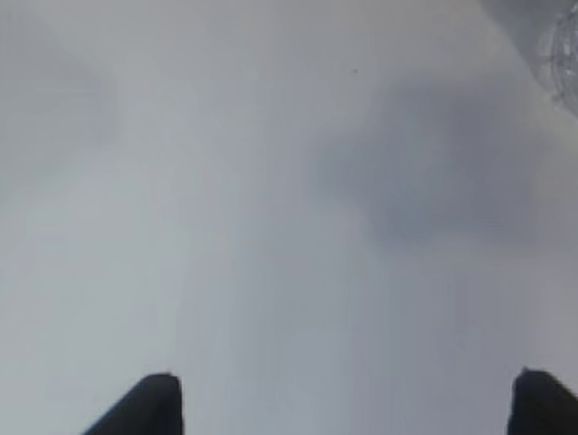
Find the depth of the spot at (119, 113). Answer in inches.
That's 10.8 inches.

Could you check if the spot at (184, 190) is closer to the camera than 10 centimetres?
no

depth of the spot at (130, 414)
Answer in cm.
It's roughly 10.3 centimetres from the lens.

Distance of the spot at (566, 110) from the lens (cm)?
29.3 centimetres or so.

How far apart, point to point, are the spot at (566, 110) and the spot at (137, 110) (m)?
It's about 0.164 metres.

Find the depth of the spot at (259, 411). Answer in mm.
I'd estimate 276 millimetres.

